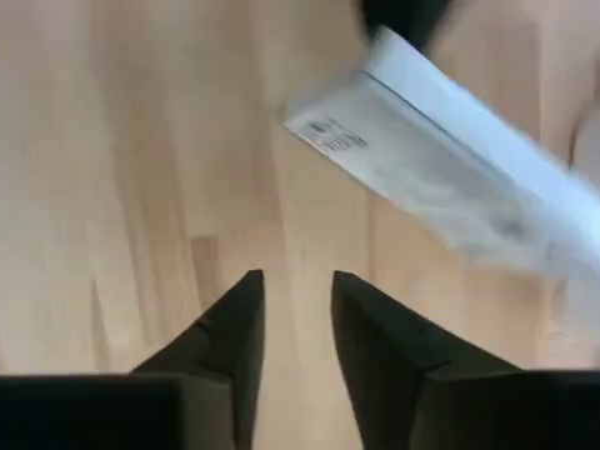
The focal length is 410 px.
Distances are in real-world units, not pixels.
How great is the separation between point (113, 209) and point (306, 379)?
0.12 m

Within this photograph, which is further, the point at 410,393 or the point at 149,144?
the point at 149,144

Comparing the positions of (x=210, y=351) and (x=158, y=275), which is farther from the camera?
(x=158, y=275)

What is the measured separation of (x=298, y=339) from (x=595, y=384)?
169 millimetres

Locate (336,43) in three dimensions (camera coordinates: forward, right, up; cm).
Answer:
(17.9, 1.6, 7.9)

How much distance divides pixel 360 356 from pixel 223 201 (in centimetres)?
11.3

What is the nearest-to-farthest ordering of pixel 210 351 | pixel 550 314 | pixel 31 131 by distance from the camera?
pixel 210 351 < pixel 31 131 < pixel 550 314

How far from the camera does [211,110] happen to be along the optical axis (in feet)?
0.57

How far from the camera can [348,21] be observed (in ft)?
0.59

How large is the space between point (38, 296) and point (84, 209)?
4.5cm

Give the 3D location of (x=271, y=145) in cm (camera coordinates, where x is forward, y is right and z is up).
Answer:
(18.2, -1.3, 3.6)

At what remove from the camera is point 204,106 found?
0.569 ft

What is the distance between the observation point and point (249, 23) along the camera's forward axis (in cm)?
17.1

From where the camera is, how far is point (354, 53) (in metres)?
0.18

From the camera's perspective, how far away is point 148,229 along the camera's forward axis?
6.95 inches

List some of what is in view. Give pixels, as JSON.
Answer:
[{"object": "packet", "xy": [456, 163]}]

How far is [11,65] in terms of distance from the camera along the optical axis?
15.4 centimetres

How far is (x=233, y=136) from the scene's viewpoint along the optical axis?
178mm
